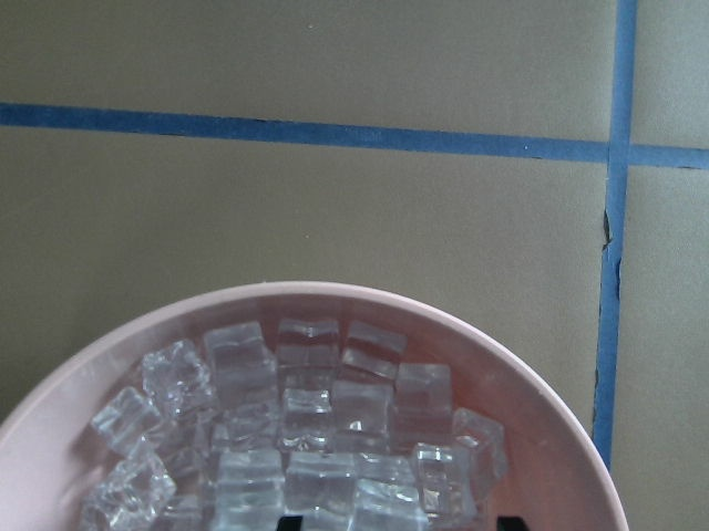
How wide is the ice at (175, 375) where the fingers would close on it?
roughly 22 mm
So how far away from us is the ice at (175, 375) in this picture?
roughly 184 mm
